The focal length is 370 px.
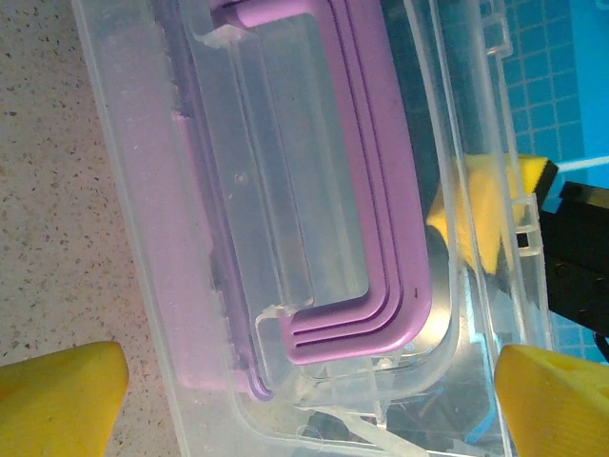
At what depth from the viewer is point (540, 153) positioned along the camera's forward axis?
1.807 ft

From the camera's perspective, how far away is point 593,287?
0.161 meters

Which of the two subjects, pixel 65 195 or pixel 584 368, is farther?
pixel 65 195

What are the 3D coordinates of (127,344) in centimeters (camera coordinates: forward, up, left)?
(22.7, -7.2, 10.9)

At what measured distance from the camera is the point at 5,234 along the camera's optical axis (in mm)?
173

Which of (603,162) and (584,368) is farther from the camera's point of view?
(603,162)

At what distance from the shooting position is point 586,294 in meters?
0.162

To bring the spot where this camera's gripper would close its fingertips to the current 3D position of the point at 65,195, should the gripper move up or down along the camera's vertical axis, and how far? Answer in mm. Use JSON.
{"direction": "up", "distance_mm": 52}

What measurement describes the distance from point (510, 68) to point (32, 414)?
26.53 inches

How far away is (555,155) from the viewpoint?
1.767 feet

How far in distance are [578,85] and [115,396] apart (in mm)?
656

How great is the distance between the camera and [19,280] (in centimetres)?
17.6

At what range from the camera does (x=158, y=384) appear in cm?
24.3

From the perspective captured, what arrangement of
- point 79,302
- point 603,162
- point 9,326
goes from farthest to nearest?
point 603,162 > point 79,302 > point 9,326

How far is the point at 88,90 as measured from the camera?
229mm

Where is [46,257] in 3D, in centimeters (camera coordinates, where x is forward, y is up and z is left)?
(18.9, -1.5, 13.3)

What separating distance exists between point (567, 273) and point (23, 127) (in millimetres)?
276

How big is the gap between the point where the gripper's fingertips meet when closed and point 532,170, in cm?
13.3

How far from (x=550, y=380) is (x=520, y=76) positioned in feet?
2.014

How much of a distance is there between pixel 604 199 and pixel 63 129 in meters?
0.282

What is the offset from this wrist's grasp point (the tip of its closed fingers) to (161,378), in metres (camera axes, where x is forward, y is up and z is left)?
(0.153, -0.066, 0.097)

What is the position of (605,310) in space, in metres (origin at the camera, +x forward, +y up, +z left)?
(0.157, -0.035, -0.129)

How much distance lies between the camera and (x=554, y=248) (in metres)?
0.172

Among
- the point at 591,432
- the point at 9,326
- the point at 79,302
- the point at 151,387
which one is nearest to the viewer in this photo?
the point at 591,432

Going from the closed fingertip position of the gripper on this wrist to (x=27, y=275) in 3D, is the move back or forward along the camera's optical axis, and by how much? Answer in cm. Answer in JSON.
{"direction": "forward", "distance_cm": 8.6}

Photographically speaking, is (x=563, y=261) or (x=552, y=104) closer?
(x=563, y=261)

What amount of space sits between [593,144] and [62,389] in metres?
0.648
